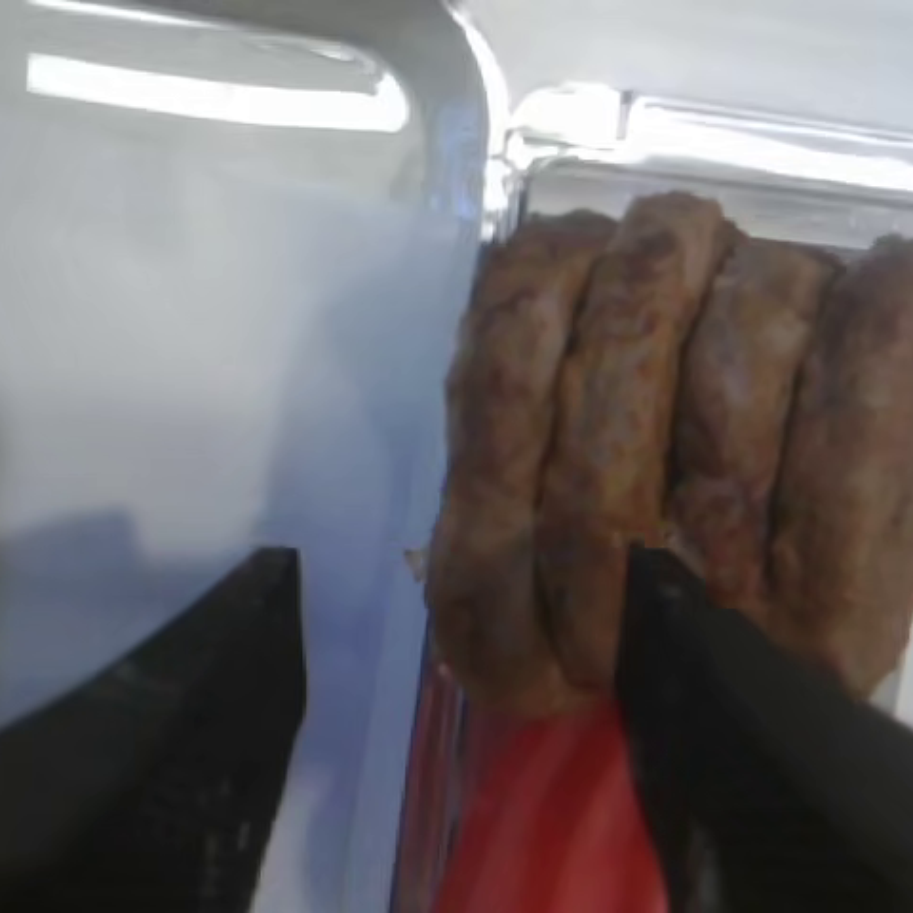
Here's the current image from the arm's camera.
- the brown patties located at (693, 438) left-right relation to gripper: right
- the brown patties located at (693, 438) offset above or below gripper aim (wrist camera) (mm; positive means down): -20
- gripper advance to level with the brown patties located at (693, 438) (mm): 35
